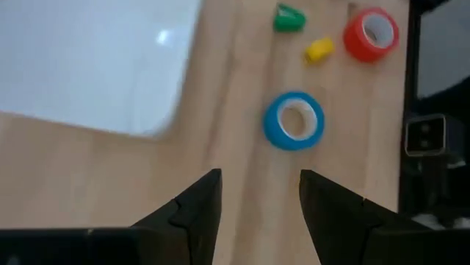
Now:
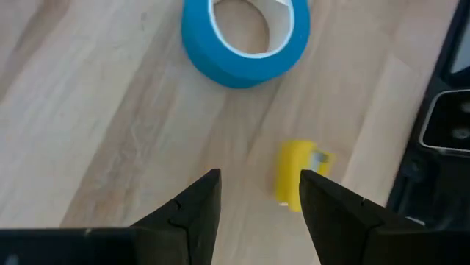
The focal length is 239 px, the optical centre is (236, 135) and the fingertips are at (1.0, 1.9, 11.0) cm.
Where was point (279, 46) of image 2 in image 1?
[311, 130]
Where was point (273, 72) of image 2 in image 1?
[311, 144]
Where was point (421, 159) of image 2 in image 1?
[412, 163]
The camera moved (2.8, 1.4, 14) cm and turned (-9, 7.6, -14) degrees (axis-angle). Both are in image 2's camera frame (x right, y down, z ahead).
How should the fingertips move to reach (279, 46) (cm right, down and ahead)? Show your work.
Match in image 1: (311, 130)
Lens distortion: small
Corrected for the turn = (311, 130) rotated by (9, -7.6, 14) degrees = (282, 107)
Shift in y = 107 - 46 = 61 px
Pixels from centre = 107 - 135 = -28 px
Depth = (focal length * move down - pixels from centre * move ahead) / shift = (239 * 1.4 - (-28) * 14) / 61 = (334.6 - (-392)) / 61 = 726.6 / 61 = 11.9 cm
Right of the camera = (x - centre x) * depth / focal length = (279 - 236) * 11.9 / 239 = 2.1 cm
Down from the camera = (y - centre y) * depth / focal length = (46 - 135) * 11.9 / 239 = -4.4 cm
From the fingertips = (right, down, depth) - fingertips = (2.1, -4.4, 11.9) - (1.0, 1.9, 11.0) = (1.1, -6.3, 0.9) cm
Would closing now pinch that exact spot? no
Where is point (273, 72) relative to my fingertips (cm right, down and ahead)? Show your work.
Match in image 1: (311, 144)
Lens distortion: small
Corrected for the turn = (311, 144) rotated by (9, -7.6, 14) degrees = (278, 121)
Shift in y = 121 - 72 = 49 px
Pixels from centre = 121 - 135 = -14 px
Depth = (focal length * move down - pixels from centre * move ahead) / shift = (239 * 1.4 - (-14) * 14) / 49 = (334.6 - (-196)) / 49 = 530.6 / 49 = 10.8 cm
Right of the camera = (x - centre x) * depth / focal length = (273 - 236) * 10.8 / 239 = 1.7 cm
Down from the camera = (y - centre y) * depth / focal length = (72 - 135) * 10.8 / 239 = -2.8 cm
From the fingertips = (right, down, depth) - fingertips = (1.7, -2.8, 10.8) - (1.0, 1.9, 11.0) = (0.7, -4.7, -0.2) cm
Would closing now pinch that exact spot? no
